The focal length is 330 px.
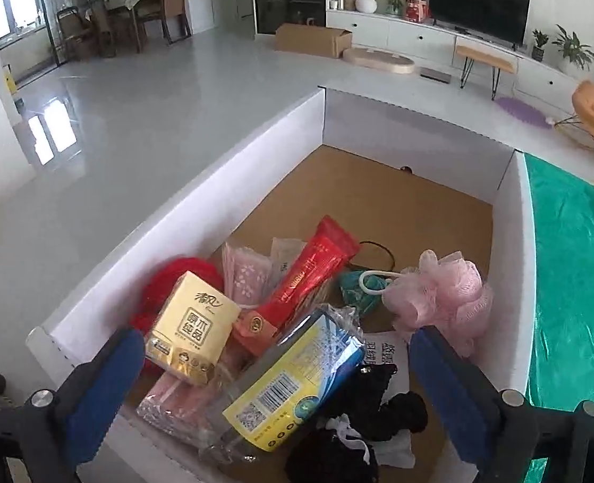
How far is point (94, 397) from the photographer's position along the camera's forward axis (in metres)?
0.06

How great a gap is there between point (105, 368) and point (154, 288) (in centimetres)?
20.7

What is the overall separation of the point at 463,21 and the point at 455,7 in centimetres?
13.8

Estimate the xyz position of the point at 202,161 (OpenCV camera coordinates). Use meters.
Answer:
(-0.452, -0.381, 1.496)

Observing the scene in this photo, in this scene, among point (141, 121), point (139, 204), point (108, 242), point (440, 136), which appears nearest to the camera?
point (440, 136)

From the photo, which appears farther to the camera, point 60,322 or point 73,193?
point 73,193

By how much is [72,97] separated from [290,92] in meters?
2.04

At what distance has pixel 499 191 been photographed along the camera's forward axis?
0.39m

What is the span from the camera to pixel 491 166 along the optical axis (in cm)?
37.7

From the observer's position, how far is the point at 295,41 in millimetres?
2508

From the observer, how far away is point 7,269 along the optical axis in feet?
3.44

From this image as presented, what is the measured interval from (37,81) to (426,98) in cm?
441.9

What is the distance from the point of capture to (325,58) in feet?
8.14

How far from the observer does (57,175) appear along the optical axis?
148.5 cm

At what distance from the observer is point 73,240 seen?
117.0 centimetres

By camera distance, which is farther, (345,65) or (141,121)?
(345,65)

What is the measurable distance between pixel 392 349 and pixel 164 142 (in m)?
1.71

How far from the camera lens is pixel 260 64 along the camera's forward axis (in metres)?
2.38

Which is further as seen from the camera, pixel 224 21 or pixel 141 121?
pixel 224 21

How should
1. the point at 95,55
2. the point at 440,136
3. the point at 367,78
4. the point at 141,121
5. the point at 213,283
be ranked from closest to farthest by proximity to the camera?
the point at 213,283 → the point at 440,136 → the point at 141,121 → the point at 367,78 → the point at 95,55

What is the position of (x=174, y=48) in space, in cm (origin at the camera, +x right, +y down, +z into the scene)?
(-131.3, -210.8, 295.1)

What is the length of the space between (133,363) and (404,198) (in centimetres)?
36.7

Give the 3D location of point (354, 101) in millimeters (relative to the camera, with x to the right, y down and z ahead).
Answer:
(83, -194, 424)
